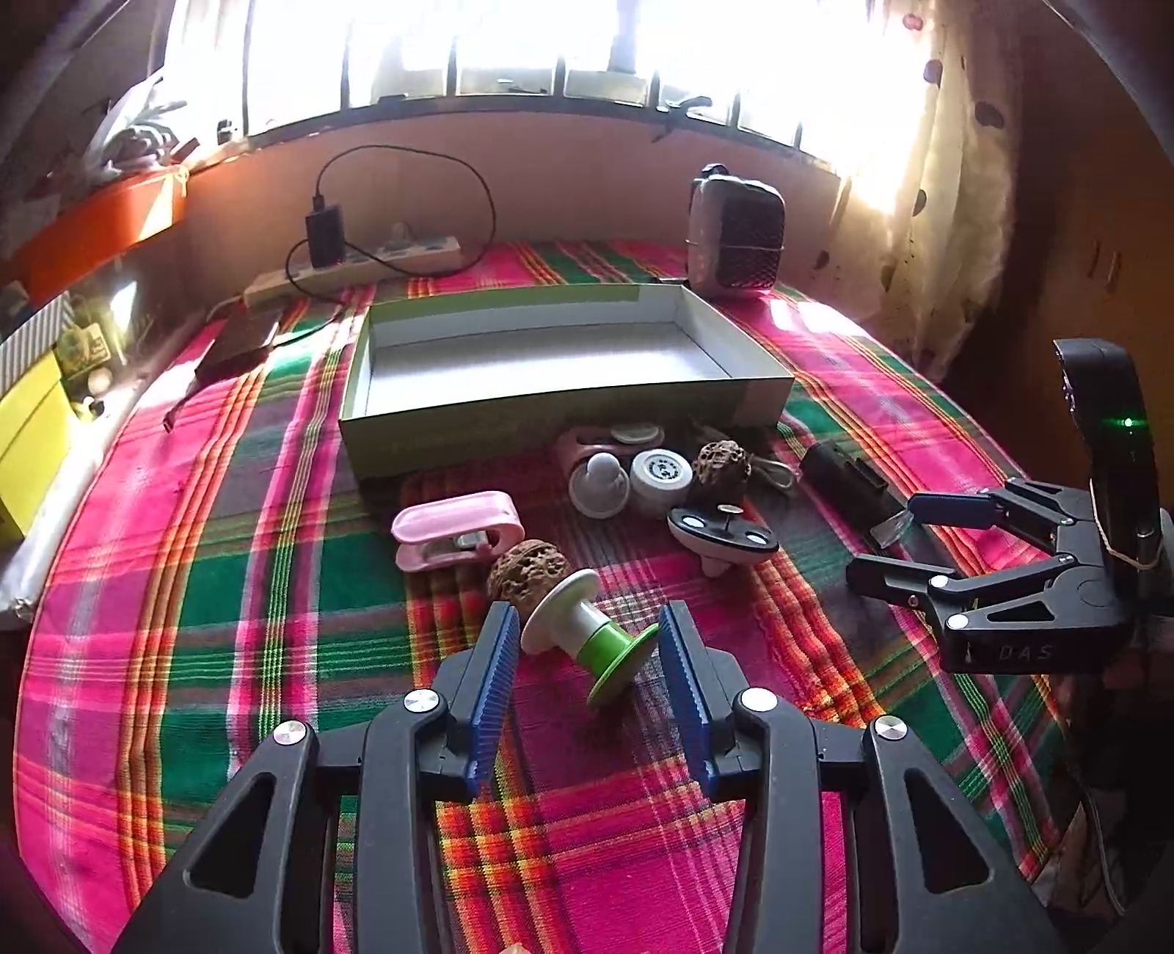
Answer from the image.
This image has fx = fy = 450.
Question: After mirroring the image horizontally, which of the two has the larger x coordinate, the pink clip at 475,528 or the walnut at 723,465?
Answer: the pink clip

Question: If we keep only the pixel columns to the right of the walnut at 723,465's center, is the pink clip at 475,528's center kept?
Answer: no

